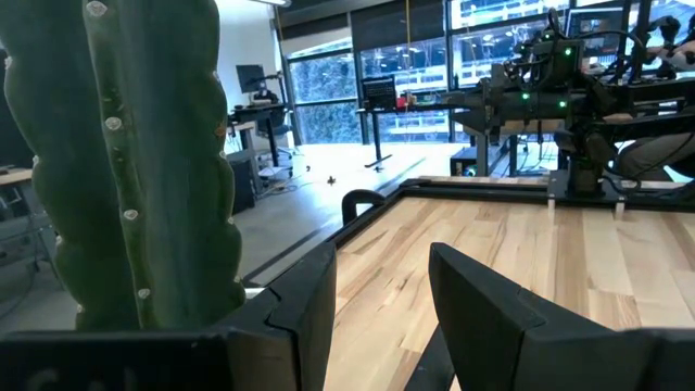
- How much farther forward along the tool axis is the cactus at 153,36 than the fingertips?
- 2.8 centimeters
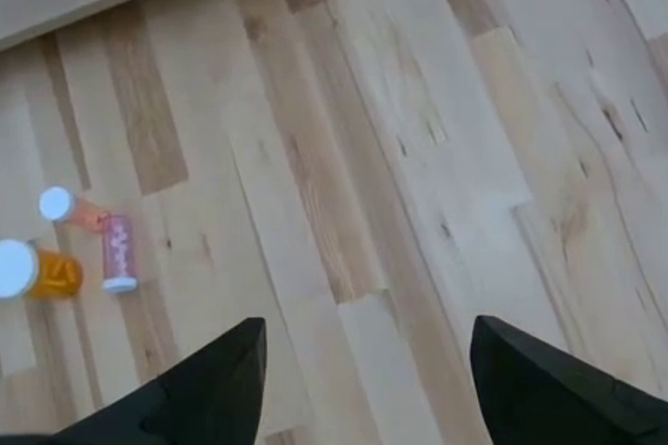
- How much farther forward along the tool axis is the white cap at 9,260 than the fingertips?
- 24.7 centimeters
